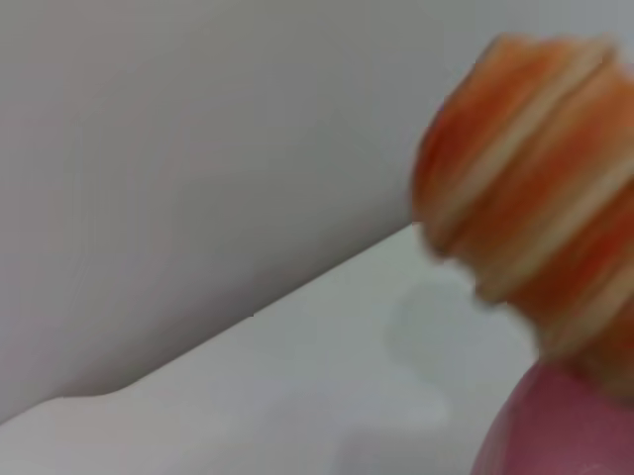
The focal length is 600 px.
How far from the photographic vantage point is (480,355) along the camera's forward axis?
0.34 metres

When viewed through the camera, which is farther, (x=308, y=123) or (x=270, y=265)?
(x=270, y=265)

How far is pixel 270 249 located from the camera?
0.41 m

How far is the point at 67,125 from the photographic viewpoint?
286mm

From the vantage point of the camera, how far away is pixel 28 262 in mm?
321

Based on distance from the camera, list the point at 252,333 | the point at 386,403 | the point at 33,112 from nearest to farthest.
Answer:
the point at 33,112
the point at 386,403
the point at 252,333

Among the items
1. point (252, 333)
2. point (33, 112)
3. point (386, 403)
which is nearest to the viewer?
point (33, 112)

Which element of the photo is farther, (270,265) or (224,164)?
(270,265)

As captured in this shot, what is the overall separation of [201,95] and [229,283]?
141 mm

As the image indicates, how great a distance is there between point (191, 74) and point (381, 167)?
15.8cm

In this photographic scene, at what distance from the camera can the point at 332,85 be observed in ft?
1.15

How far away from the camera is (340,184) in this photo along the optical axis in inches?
15.84

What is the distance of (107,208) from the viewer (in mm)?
325

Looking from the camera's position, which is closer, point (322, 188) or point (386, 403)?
point (386, 403)

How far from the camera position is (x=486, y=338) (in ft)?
1.14

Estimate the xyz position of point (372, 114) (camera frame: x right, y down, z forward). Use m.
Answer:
(0.039, -0.079, 0.378)

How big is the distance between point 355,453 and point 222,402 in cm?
8.6

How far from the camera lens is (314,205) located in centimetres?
40.2

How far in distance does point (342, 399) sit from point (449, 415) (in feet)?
0.19

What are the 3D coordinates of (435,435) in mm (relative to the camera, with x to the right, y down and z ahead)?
(65, 102, 316)

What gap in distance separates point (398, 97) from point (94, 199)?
19.3cm

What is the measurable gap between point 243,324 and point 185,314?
0.04 m

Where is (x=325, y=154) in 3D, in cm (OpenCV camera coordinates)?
(0.9, -5.4, 38.0)
